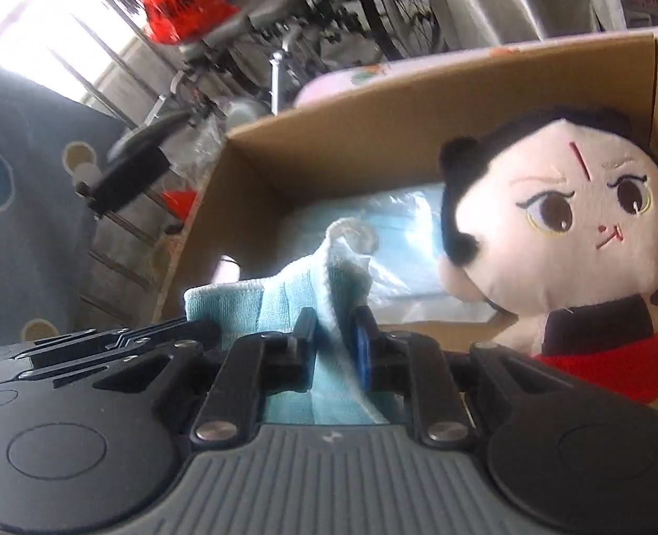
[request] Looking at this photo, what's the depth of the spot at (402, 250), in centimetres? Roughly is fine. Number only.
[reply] 34
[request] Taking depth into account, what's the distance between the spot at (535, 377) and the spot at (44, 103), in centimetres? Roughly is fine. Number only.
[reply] 150
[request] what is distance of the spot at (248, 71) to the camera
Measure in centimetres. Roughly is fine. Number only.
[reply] 127
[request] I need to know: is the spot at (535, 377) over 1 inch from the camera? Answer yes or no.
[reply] yes
